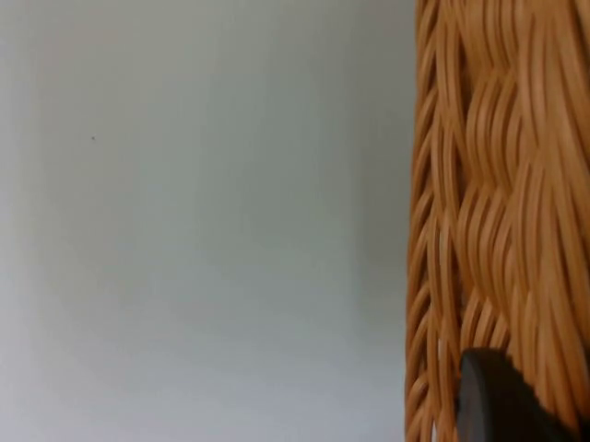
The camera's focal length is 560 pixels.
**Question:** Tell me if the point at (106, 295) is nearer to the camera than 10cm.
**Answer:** Nope.

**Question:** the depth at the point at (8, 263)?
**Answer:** Approx. 25.1cm.

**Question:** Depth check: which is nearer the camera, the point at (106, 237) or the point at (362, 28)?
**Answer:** The point at (106, 237).

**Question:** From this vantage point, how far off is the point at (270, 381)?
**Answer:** Approx. 31.1cm.

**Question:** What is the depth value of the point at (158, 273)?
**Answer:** Approx. 28.0cm.

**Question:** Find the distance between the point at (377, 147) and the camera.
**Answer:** Approx. 33.2cm.

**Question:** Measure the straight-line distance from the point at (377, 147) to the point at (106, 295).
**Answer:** Approx. 17.0cm.

